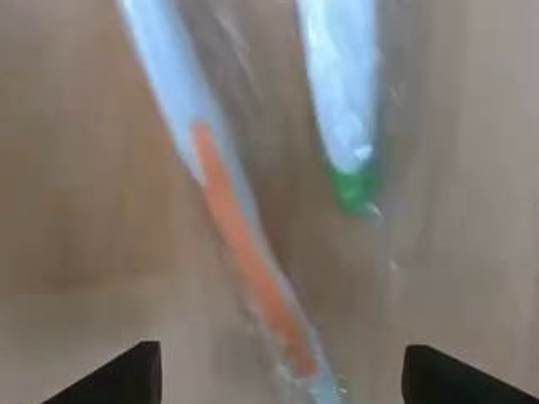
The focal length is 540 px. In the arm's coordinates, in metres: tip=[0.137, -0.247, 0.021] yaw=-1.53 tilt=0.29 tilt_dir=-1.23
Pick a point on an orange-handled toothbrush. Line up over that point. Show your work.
Orange-handled toothbrush: at (252, 292)
Spot straight below the gripper: (251, 338)
Error right in the image ≈ -0.001 m
Error up in the image ≈ 0.012 m
Image right, in the arm's axes = (cos(yaw), sin(yaw)) = (cos(-1.53), sin(-1.53)) = (0.041, -0.999)
Image up, in the arm's axes = (-sin(yaw), cos(yaw)) = (0.999, 0.041)
Move = error right · image right + error up · image up = -0.001 · (0.041, -0.999) + 0.012 · (0.999, 0.041) = (0.012, 0.001) m
New position = tip + move = (0.137, -0.247) + (0.012, 0.001) = (0.149, -0.246) m
Length of the move = √(0.012² + 0.001²) = 0.012 m
Lined up before moving (within 0.02 m)? 0.012 < 0.02, so yes
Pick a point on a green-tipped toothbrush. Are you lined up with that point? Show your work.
Green-tipped toothbrush: at (342, 93)
Spot straight below the gripper: (251, 338)
Error right in the image ≈ 0.015 m
Error up in the image ≈ 0.055 m
Image right, in the arm's axes = (cos(yaw), sin(yaw)) = (cos(-1.53), sin(-1.53)) = (0.041, -0.999)
Image up, in the arm's axes = (-sin(yaw), cos(yaw)) = (0.999, 0.041)
Move = error right · image right + error up · image up = 0.015 · (0.041, -0.999) + 0.055 · (0.999, 0.041) = (0.056, -0.013) m
New position = tip + move = (0.137, -0.247) + (0.056, -0.013) = (0.193, -0.260) m
Length of the move = √(0.056² + (-0.013)²) = 0.057 m
Lined up (within 0.02 m)? 0.057 ≥ 0.02, so no
